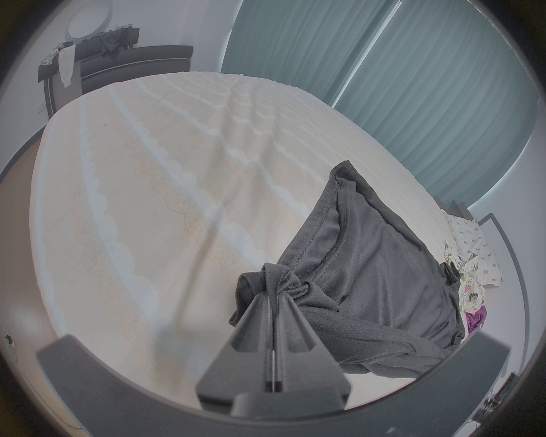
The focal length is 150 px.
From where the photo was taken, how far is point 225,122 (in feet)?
0.656

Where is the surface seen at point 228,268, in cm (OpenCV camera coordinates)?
(-3.0, 3.4, 9.6)

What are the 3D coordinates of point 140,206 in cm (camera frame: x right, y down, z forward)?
(-10.6, -0.9, 9.4)

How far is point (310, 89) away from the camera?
1.140m

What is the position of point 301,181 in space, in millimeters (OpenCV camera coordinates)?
(38, -46, 183)

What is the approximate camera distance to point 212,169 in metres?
0.140

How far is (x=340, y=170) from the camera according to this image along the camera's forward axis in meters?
0.217

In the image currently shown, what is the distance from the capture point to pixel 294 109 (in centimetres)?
40.4

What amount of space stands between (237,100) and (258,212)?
1.009ft

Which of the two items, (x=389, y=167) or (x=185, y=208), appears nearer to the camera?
(x=185, y=208)

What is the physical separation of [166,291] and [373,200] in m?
0.284

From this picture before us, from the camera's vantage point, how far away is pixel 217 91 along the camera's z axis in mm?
281

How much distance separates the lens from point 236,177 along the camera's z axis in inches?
5.74

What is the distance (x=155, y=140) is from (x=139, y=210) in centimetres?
10.2

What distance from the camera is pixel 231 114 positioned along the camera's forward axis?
0.734 feet

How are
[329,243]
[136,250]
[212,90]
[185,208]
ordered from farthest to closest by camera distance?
[212,90]
[329,243]
[185,208]
[136,250]

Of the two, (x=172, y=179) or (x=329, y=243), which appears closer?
(x=172, y=179)

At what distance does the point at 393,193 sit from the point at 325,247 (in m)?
0.349

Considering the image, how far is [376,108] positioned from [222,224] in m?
1.621

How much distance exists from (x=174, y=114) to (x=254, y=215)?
219 mm

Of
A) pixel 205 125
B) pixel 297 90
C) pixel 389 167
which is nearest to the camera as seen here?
pixel 205 125

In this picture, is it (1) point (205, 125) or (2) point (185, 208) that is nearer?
(2) point (185, 208)

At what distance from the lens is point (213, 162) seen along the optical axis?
14.6cm
